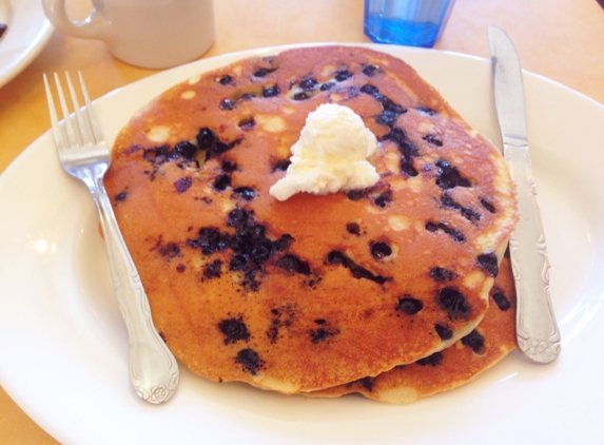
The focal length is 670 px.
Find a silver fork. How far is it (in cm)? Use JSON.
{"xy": [123, 271], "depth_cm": 34.1}
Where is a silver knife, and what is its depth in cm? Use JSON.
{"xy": [530, 216], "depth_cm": 37.5}
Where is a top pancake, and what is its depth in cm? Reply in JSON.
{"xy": [308, 243], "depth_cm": 34.2}
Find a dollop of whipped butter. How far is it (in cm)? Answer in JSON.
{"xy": [329, 155], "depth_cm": 34.8}
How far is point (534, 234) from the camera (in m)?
0.367
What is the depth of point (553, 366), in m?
0.325
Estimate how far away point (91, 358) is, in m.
0.323
